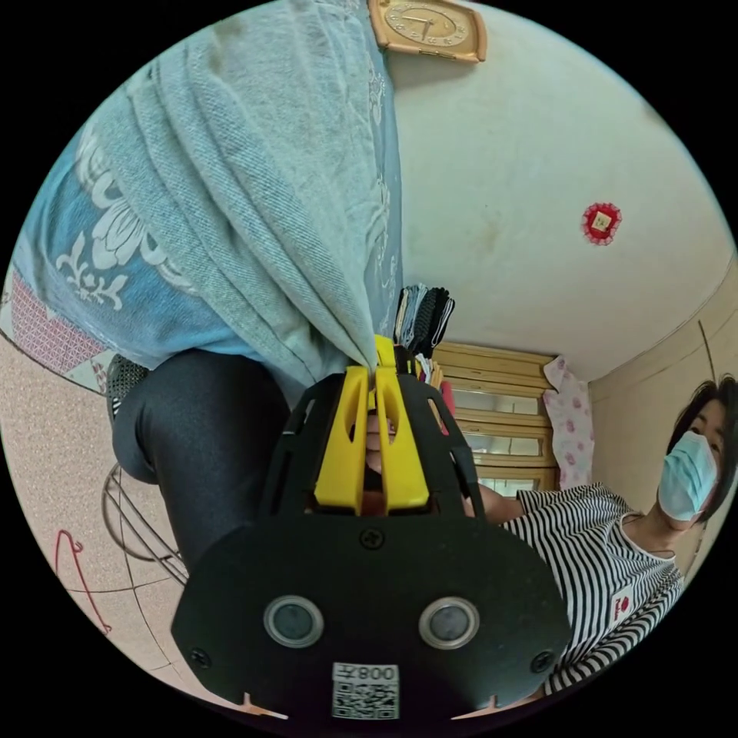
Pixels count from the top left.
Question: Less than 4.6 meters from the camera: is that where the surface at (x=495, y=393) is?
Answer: yes

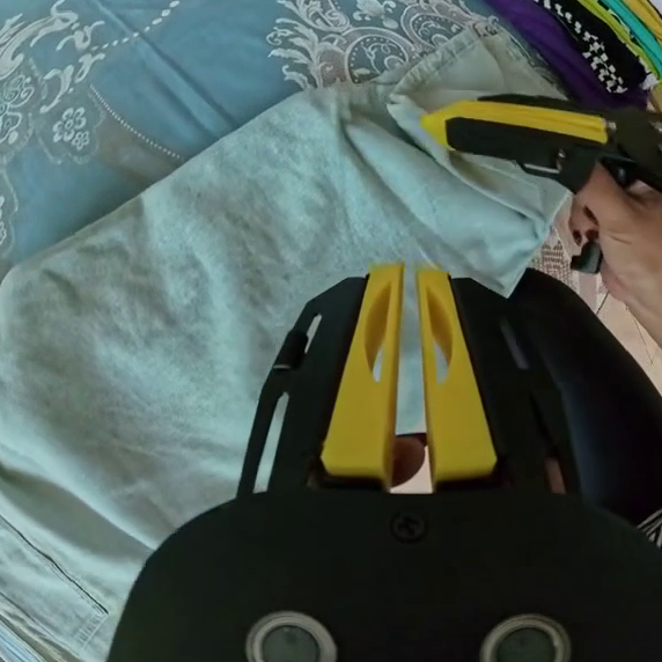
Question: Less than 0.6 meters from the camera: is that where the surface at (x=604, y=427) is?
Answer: yes

